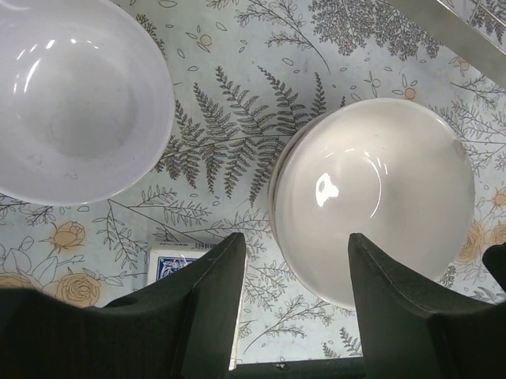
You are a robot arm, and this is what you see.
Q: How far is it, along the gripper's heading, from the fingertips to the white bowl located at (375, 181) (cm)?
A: 7.9 cm.
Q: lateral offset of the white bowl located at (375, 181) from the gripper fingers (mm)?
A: Right by 53 mm.
